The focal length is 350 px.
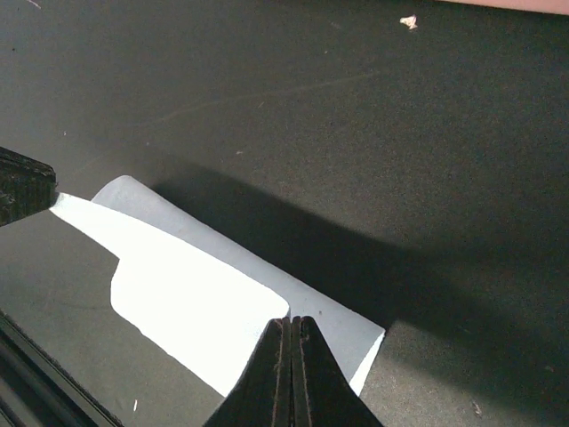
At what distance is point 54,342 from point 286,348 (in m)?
0.21

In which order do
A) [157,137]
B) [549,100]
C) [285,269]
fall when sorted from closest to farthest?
[549,100] < [285,269] < [157,137]

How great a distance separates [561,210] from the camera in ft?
0.34

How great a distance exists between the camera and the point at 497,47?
4.51 inches

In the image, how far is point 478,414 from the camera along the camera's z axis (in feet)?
0.37

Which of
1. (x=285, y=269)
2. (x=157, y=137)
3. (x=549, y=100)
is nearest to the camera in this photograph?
(x=549, y=100)

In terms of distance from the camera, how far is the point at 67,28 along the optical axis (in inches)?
8.98

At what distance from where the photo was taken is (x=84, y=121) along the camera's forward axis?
0.21 metres

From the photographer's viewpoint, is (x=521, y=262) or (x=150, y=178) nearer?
(x=521, y=262)

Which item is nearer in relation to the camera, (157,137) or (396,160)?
(396,160)

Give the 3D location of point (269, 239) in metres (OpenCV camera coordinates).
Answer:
(-0.005, 0.011, 0.151)

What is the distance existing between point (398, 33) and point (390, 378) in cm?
12.8

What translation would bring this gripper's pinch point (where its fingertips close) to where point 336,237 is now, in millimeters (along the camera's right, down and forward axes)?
(19, -24, 42)

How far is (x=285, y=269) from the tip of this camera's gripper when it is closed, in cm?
5.2

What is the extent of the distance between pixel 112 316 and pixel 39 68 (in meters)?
0.18

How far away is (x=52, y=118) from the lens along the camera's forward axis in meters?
0.23

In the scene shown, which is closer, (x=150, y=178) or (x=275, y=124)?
(x=275, y=124)

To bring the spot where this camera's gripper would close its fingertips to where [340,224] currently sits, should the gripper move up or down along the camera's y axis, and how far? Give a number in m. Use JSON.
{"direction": "up", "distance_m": 0.029}

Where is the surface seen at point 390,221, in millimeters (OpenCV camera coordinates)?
(40, 2, 128)

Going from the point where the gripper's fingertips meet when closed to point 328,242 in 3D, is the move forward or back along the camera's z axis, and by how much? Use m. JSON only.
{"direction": "forward", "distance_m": 0.043}

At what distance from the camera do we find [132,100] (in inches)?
7.69

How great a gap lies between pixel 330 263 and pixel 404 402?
56 millimetres

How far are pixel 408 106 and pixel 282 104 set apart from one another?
0.173 feet

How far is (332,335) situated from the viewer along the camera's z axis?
12.3 centimetres

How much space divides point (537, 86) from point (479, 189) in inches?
1.41

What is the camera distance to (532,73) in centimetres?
11.0

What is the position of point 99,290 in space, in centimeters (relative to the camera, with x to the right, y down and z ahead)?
(-10.6, 4.4, 20.2)
